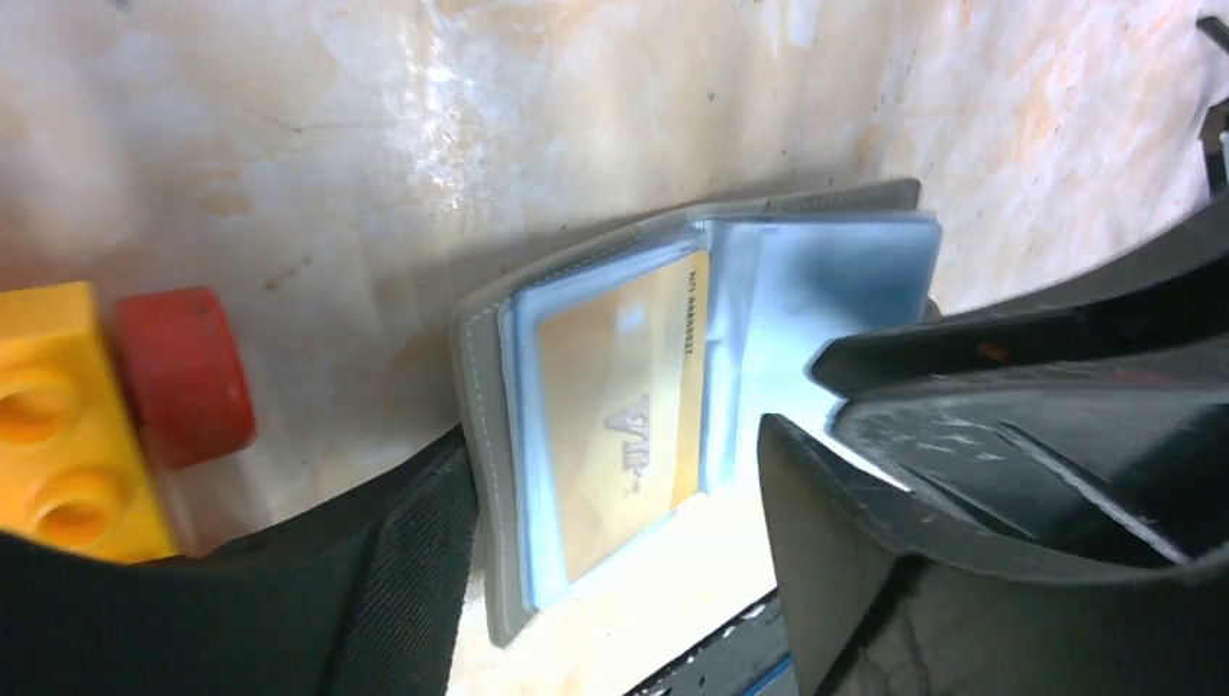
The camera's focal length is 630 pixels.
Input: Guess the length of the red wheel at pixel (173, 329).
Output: 2.6 cm.
